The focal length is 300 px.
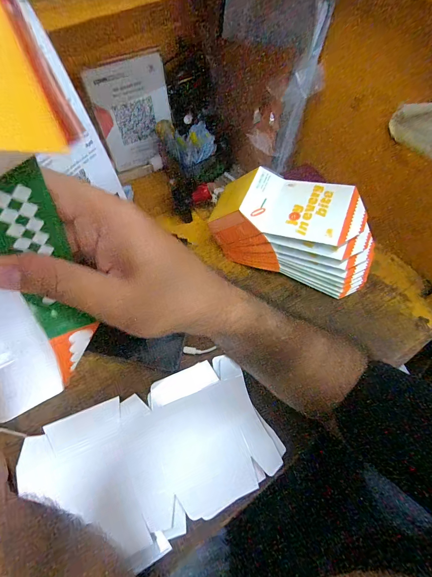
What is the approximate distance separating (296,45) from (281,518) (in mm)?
695

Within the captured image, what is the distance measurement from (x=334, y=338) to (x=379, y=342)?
0.069m

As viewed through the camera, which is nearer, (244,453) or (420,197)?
(244,453)

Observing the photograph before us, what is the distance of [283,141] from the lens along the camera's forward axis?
547 millimetres

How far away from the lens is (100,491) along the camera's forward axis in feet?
1.241

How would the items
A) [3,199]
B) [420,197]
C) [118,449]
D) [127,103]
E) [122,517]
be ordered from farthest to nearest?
1. [127,103]
2. [420,197]
3. [118,449]
4. [122,517]
5. [3,199]

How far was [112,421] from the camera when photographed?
42.4 cm

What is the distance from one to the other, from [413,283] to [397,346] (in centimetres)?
12.0

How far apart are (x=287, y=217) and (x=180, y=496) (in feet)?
1.341

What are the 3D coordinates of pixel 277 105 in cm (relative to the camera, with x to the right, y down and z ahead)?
(10.3, -30.4, 49.8)

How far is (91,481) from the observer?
385 millimetres

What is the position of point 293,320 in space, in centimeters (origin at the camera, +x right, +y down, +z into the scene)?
(13.7, 5.7, 52.9)

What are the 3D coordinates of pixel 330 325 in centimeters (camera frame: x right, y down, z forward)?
(19.5, 6.3, 51.0)

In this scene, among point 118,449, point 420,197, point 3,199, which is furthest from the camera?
point 420,197

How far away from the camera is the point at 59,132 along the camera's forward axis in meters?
0.281

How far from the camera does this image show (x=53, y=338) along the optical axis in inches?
6.83

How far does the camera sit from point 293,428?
0.479 metres

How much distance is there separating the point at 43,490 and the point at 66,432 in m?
0.068

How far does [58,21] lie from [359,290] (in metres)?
0.501

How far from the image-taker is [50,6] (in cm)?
22.7

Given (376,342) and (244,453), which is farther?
(376,342)

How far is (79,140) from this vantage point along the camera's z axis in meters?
0.298

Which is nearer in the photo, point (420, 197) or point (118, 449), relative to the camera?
point (118, 449)
